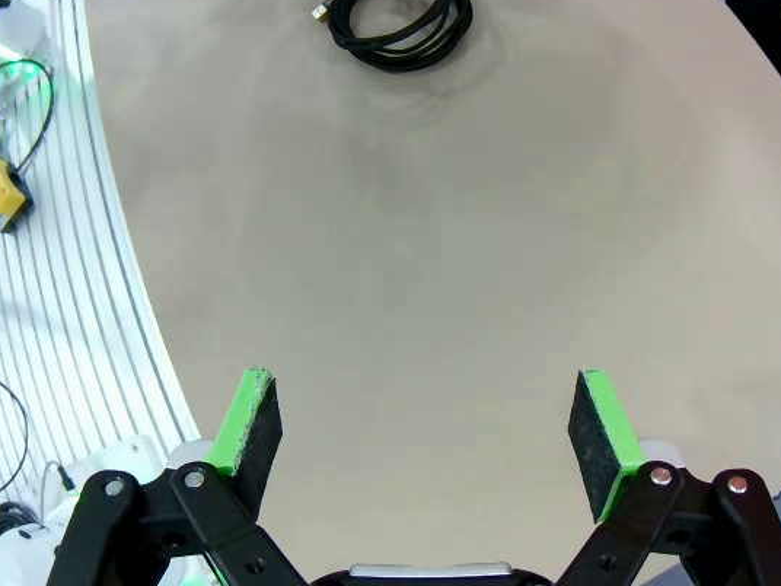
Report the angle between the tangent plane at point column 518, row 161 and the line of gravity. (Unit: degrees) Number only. 90
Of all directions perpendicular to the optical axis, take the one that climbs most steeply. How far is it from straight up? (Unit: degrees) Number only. 79
